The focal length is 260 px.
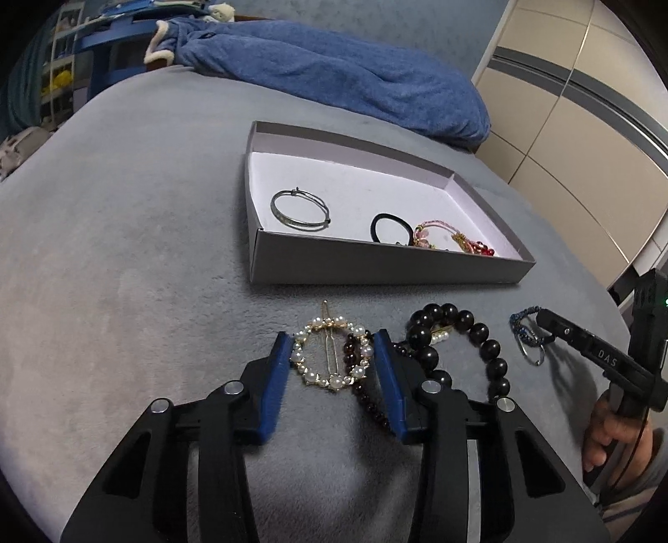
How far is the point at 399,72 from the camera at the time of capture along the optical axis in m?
0.79

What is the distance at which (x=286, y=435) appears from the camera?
0.290ft

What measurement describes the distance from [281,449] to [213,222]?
5.59 inches

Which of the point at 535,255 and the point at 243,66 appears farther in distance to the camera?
the point at 243,66

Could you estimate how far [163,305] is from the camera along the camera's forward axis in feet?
0.35

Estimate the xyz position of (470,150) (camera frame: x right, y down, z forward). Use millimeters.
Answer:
(610, -559, 938)

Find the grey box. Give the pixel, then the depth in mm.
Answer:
(376,265), 145 mm

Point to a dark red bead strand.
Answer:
(365, 399)

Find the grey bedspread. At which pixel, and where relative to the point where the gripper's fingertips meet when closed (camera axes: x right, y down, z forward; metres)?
(125, 234), offset (-0.134, -0.061, -0.007)

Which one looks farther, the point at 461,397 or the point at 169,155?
the point at 169,155

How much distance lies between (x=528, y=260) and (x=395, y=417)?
10.74 inches

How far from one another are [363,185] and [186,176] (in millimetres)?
179

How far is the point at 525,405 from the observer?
5.17 inches

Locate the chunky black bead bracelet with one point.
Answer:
[459, 342]

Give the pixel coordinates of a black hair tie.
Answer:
(390, 227)

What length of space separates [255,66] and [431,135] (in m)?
0.69

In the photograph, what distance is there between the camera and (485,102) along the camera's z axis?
4.408 feet

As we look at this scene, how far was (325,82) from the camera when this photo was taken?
710 millimetres

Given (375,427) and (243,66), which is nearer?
(375,427)

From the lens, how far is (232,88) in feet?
1.68

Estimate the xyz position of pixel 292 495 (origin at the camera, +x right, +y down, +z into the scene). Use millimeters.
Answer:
(-16, 84, 71)

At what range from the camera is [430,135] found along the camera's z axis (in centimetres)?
84.0

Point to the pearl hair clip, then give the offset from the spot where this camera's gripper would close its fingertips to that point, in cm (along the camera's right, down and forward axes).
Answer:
[332, 355], offset (-0.1, 0.4, -0.8)
